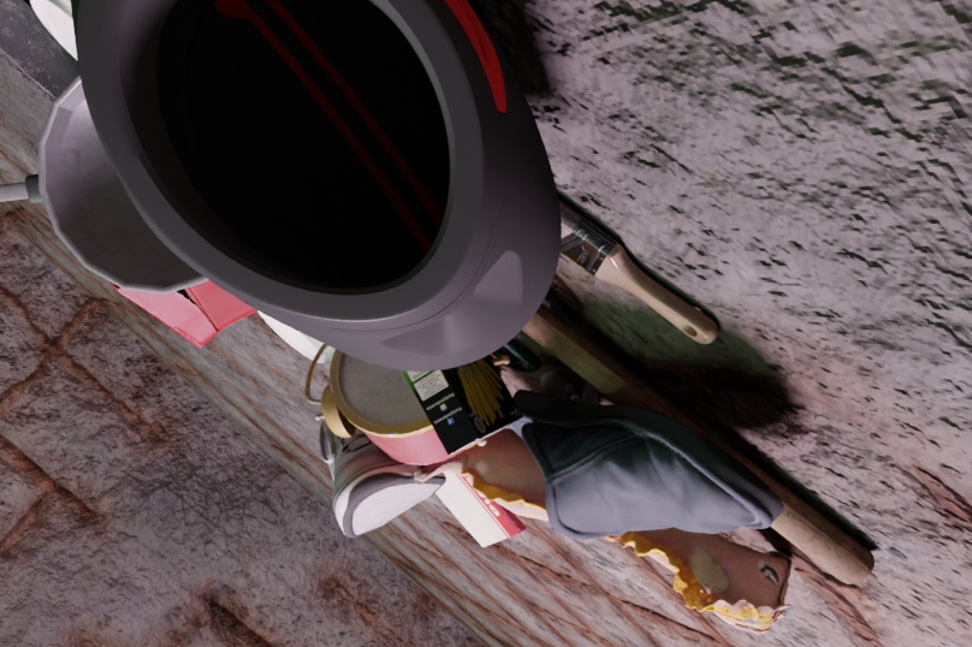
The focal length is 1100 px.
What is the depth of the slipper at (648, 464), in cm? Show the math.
Opposite edges: (537, 464), (780, 501)
True size across the view: about 16.0 cm
Apparent size = sqrt((780 - 537)^2 + (501 - 464)^2) = 246 px
Distance = focal length * true size / apparent size = 1100 * 16.0 / 246 = 71.5 cm
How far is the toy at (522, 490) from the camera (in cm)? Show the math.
Opposite edges: (459, 454), (783, 604)
True size across the view: about 27.1 cm
Apparent size = sqrt((783 - 459)^2 + (604 - 454)^2) = 357 px
Distance = focal length * true size / apparent size = 1100 * 27.1 / 357 = 83.5 cm
